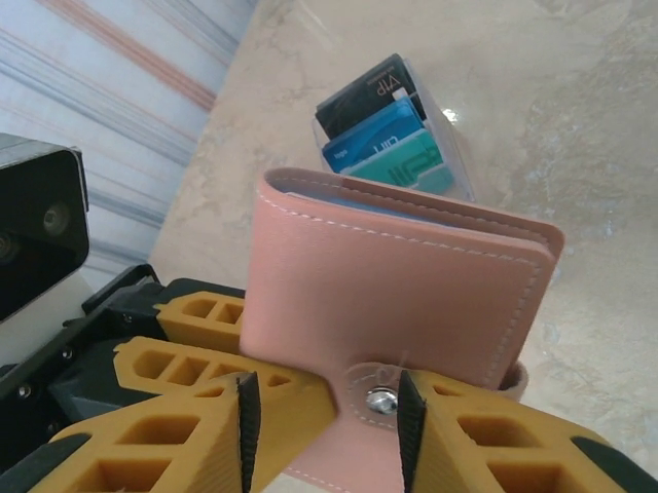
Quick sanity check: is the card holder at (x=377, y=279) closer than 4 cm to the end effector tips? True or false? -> True
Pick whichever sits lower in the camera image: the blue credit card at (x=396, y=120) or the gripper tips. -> The gripper tips are lower in the camera image.
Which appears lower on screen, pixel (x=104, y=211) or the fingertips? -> In the picture, the fingertips appear lower than pixel (x=104, y=211).
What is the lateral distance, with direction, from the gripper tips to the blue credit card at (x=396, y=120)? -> It's 5.2 cm right.
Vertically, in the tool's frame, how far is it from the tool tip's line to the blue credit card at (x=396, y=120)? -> Roughly 1.4 cm up.
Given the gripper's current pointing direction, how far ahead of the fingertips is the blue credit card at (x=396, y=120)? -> Roughly 26.9 cm.
